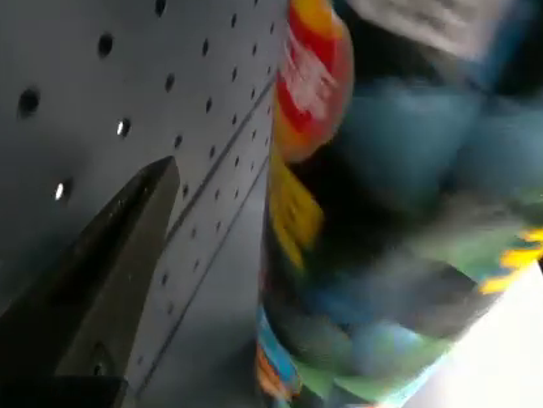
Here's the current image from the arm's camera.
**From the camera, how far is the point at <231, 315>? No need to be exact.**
8 inches

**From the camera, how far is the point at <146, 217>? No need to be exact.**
4 inches

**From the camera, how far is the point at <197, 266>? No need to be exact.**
8 inches

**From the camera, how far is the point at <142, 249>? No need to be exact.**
4 inches

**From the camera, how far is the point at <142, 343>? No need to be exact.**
7 inches

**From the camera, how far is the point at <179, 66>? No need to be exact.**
5 inches

